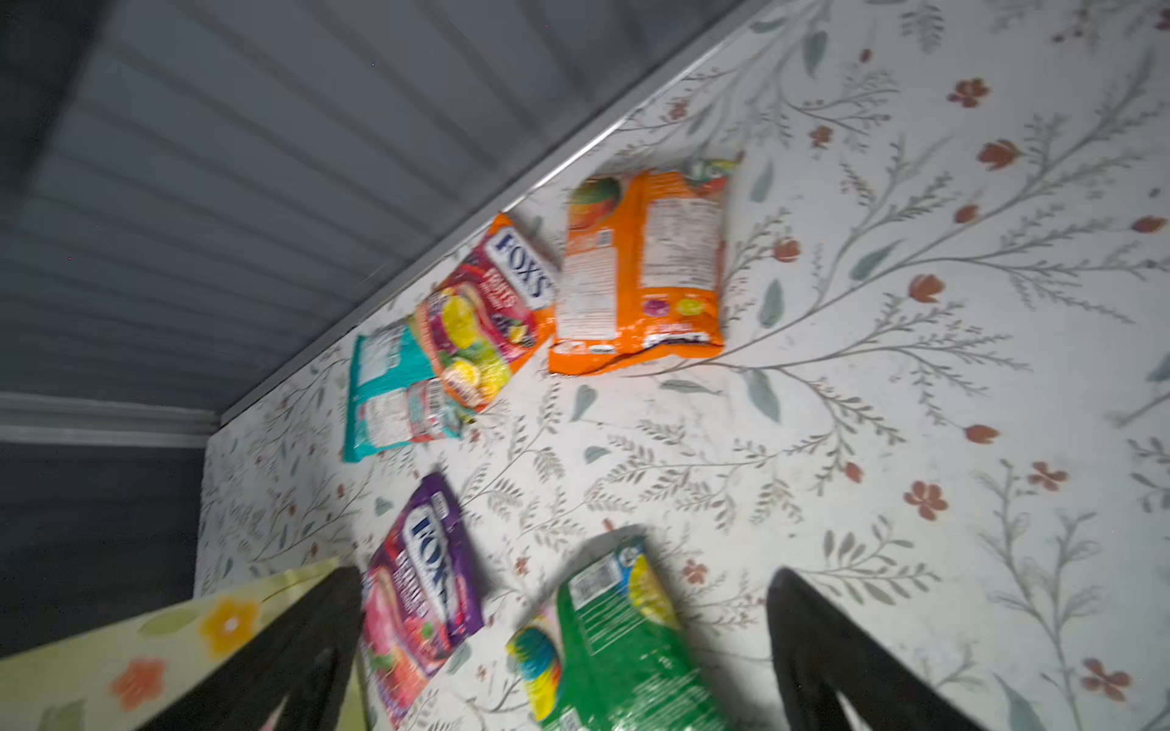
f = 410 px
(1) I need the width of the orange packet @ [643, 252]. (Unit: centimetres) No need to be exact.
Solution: Around 12 centimetres, I'd say.
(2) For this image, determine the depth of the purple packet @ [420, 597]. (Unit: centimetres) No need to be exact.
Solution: Approximately 34 centimetres.
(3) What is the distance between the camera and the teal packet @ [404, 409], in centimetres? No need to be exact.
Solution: Close to 40 centimetres.
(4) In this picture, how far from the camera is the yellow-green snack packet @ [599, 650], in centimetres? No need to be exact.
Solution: I'd say 25 centimetres.
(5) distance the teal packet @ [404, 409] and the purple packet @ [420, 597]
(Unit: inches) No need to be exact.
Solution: My estimate is 6 inches.
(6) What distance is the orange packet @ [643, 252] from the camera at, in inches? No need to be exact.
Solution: Approximately 11 inches.
